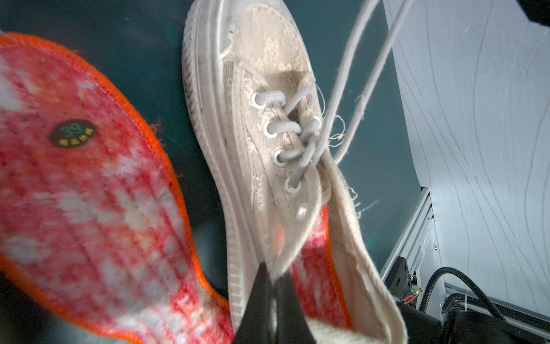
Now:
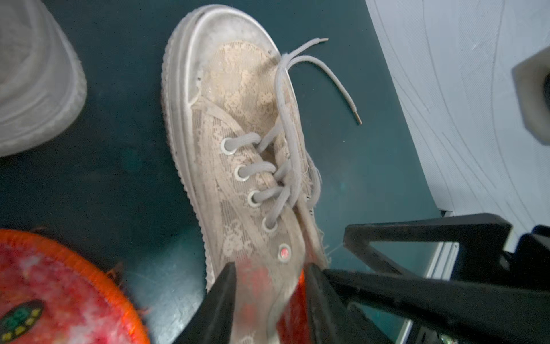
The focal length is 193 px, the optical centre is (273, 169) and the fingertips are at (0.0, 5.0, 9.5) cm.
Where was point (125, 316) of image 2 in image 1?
[164, 166]
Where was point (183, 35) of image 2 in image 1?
out of view
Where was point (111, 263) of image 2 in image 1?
[151, 118]
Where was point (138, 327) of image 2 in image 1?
[174, 181]
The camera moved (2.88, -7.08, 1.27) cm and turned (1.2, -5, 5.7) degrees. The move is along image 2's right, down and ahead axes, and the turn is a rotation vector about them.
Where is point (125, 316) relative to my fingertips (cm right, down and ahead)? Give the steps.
Same point in image 1: (164, 166)
Lens distortion: small
Corrected for the turn = (164, 166) rotated by (-1.2, 5, -5.7) degrees = (186, 180)
Disparity in y = 180 - 316 = -136 px
Pixels from centre = 180 - 169 = 11 px
Depth = (focal length × move down - pixels from centre × move ahead) / disparity = (193 × (-7.08) - 11 × 1.27) / (-136) = (-1366.44 - 13.97) / (-136) = -1380.41 / (-136) = 10.2 cm
Right of the camera ≈ -7.9 cm
Down from the camera ≈ 7.4 cm
Offset = (right, down, depth) - fingertips = (-7.9, 7.4, 10.2) - (0.0, 5.0, 9.5) = (-7.9, 2.4, 0.7) cm
Between the fingers? no
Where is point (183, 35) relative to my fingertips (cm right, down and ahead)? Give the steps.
Same point in image 1: out of view, so can't triangulate
Depth by eye ≈ 10.6 cm
Right of the camera ≈ -4.9 cm
Down from the camera ≈ -6.9 cm
Offset = (right, down, depth) - fingertips = (-4.9, -6.9, 10.6) - (0.0, 5.0, 9.5) = (-4.9, -11.9, 1.1) cm
Between the fingers? no
